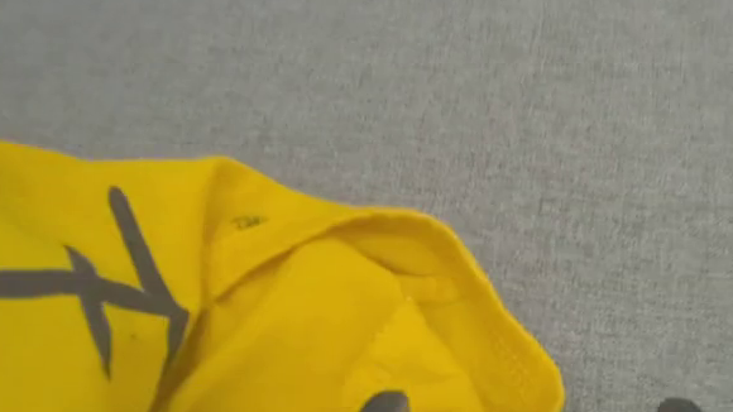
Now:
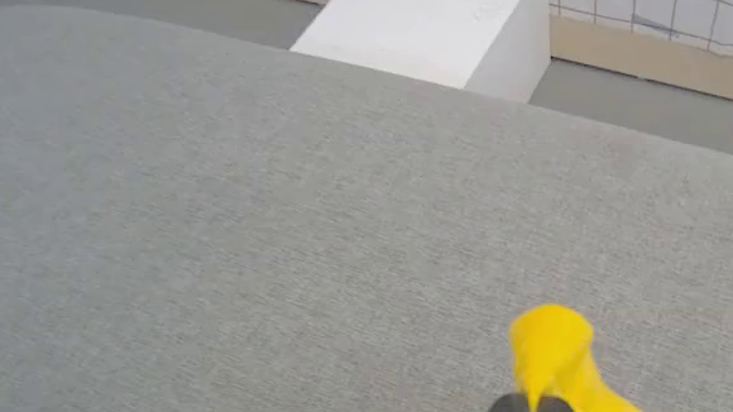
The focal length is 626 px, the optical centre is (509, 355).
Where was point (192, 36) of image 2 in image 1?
out of view
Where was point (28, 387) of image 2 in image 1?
out of view
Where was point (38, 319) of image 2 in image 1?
out of view
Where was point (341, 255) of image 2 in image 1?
out of view
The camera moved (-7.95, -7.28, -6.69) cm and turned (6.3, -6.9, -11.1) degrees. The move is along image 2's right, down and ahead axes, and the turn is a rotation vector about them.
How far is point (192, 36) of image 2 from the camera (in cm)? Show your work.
In image 1: out of view, so can't triangulate
Depth by eye ≈ 38.9 cm
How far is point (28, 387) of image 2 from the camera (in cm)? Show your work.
In image 1: out of view, so can't triangulate
Depth by eye ≈ 26.5 cm
